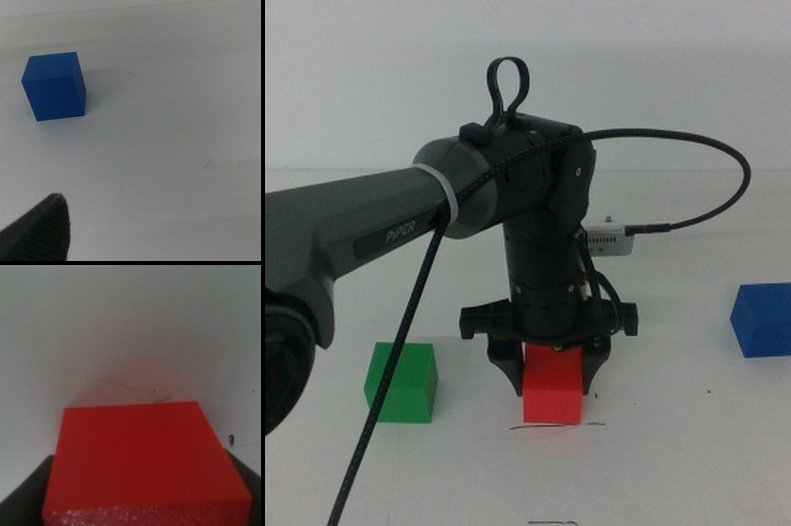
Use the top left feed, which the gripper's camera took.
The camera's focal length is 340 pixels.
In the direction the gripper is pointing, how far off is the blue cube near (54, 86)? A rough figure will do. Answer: 234 mm
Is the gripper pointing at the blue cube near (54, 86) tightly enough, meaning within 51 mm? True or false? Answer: False
